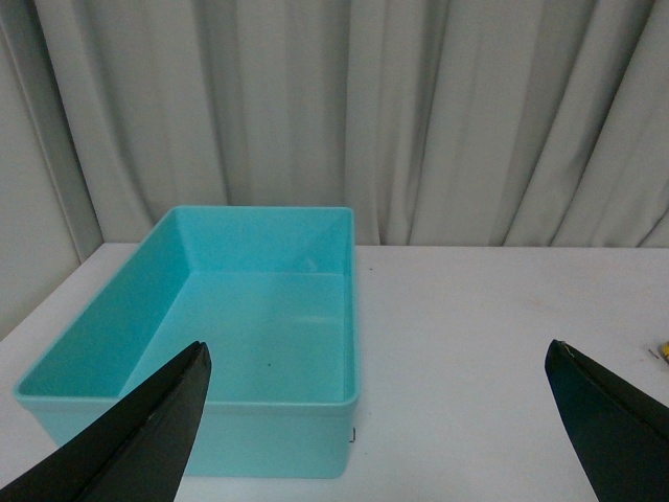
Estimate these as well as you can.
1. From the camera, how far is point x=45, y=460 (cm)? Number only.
6.2
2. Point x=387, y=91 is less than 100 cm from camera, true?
yes
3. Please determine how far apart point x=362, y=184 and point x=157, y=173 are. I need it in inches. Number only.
11.5
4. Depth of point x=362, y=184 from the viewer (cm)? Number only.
58.6
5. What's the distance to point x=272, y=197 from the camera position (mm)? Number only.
608
